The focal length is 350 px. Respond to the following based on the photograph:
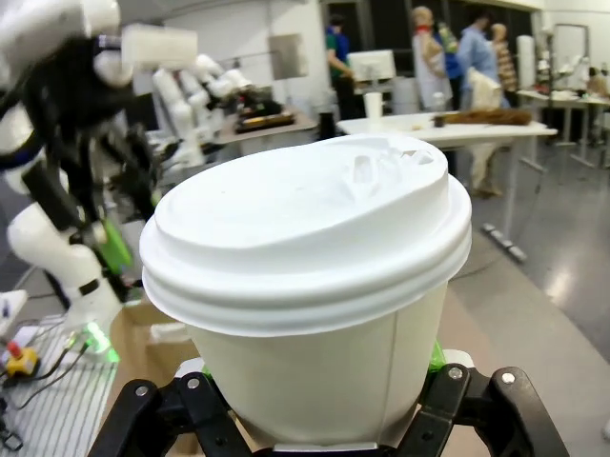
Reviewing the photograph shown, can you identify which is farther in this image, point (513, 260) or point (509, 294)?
point (513, 260)

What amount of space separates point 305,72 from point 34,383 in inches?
240.09

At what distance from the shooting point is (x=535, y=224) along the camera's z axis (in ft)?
7.411

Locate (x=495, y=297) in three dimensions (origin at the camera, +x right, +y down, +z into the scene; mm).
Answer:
(1031, 331, 1674)

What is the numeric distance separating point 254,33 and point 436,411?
21.051 feet

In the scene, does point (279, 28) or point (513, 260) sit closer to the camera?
point (513, 260)

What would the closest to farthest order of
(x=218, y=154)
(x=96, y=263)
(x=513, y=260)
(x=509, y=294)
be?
(x=96, y=263), (x=509, y=294), (x=513, y=260), (x=218, y=154)

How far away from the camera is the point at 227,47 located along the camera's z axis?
5.382 meters

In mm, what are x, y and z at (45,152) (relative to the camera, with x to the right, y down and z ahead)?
(-187, -60, 196)

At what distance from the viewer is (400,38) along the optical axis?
547.7 centimetres

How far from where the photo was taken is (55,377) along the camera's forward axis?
66.2 cm

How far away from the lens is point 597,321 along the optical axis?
1.334 meters

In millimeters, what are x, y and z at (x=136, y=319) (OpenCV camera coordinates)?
(-163, 80, 304)

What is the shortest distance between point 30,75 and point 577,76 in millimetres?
6209

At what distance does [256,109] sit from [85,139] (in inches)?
85.26

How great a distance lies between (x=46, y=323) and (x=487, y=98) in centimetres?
290.3

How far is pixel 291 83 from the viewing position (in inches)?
228.16

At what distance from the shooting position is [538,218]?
2329 millimetres

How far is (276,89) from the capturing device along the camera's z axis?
19.079 feet

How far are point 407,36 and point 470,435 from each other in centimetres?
666.8

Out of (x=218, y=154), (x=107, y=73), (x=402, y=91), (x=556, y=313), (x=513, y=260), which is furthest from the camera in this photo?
(x=402, y=91)

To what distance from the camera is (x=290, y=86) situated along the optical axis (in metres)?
5.814

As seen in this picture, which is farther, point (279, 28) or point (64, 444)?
point (279, 28)
